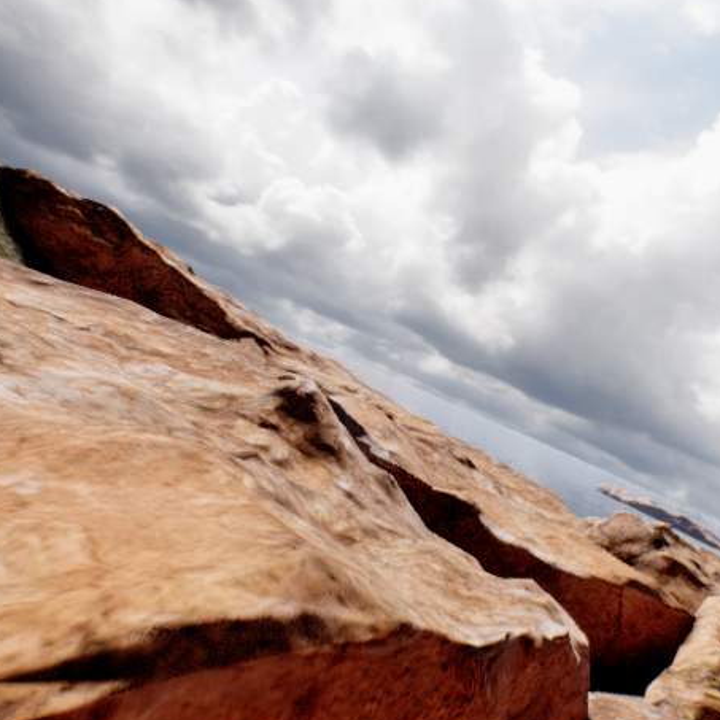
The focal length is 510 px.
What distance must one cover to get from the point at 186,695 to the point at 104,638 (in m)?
1.04

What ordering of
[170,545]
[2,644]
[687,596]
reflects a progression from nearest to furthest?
[2,644], [170,545], [687,596]

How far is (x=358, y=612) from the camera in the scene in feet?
25.2

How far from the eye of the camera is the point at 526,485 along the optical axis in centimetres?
6451

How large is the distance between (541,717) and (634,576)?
18.5 metres

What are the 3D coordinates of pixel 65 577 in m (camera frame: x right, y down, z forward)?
(-3.47, 2.59, 6.50)

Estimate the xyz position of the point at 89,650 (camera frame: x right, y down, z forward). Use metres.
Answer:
(-2.63, 2.86, 5.38)

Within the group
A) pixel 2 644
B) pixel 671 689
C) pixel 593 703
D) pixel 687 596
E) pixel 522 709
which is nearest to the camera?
pixel 2 644

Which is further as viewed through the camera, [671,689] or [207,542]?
[671,689]

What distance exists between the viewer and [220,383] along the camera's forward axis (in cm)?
2817

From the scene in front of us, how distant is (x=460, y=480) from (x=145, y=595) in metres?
36.3

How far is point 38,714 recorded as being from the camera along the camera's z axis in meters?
4.78

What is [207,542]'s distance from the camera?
7960 mm

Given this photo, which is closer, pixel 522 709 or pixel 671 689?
pixel 522 709

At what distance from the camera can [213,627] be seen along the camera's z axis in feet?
19.6

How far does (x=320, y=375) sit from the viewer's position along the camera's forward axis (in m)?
56.1

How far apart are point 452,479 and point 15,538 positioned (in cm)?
3551

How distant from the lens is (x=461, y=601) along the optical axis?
14.7 metres

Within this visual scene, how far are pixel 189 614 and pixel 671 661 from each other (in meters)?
32.8

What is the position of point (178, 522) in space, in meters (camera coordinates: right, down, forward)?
(-2.80, 2.53, 8.35)

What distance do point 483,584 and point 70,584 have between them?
14.2 meters

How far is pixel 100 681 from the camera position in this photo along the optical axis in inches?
208

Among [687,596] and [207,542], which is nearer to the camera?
[207,542]
